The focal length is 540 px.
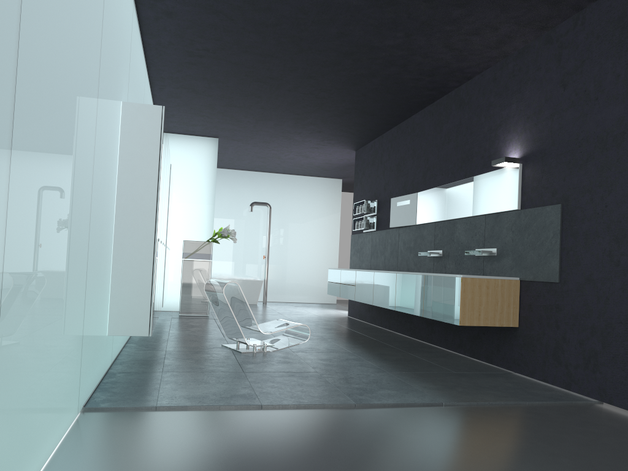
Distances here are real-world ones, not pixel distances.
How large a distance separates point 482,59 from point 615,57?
2046mm

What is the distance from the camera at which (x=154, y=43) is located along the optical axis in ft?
22.4

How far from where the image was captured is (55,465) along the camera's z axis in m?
2.87

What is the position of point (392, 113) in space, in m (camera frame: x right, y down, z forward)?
(1.34, -2.30, 9.32)

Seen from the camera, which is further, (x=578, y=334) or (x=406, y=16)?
(x=406, y=16)

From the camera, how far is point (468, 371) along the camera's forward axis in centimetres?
611

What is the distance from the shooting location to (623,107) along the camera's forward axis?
4844 mm

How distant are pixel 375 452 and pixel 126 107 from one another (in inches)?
151

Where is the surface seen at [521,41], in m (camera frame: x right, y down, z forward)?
(2.38, -2.36, 6.22)

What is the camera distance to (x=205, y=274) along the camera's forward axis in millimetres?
10873

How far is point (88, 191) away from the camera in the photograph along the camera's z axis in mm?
3675

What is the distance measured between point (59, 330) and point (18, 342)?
792 millimetres

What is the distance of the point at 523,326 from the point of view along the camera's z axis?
607 centimetres

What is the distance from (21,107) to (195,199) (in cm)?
965

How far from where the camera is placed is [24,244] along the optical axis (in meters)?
2.26

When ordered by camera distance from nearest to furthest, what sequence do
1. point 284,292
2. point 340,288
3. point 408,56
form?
point 408,56 → point 340,288 → point 284,292

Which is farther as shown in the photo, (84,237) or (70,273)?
(84,237)

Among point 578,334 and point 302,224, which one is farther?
point 302,224

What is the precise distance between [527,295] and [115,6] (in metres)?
4.97

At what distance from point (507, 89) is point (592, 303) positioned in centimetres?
292

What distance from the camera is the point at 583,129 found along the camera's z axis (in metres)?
5.32

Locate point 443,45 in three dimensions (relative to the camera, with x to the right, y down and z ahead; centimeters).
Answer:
(154, -239, 645)

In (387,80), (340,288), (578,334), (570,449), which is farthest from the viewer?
(340,288)
